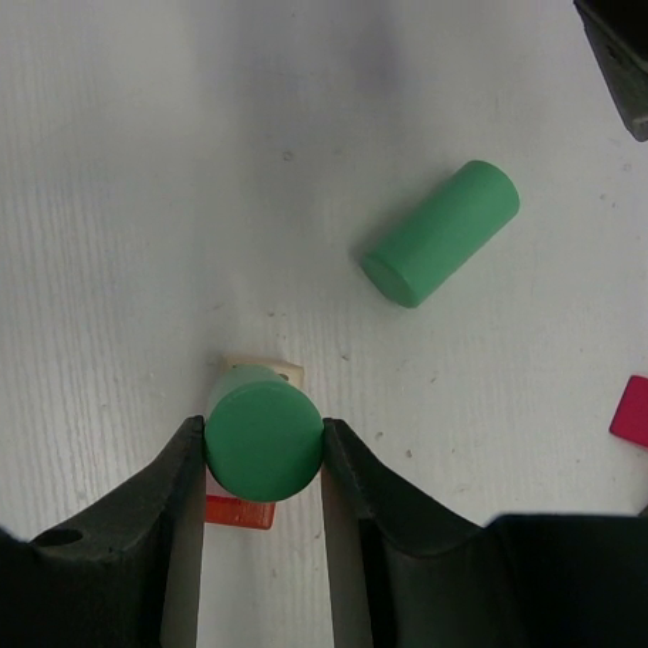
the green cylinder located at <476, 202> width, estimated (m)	0.03
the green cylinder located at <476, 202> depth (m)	0.21
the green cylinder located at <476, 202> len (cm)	6
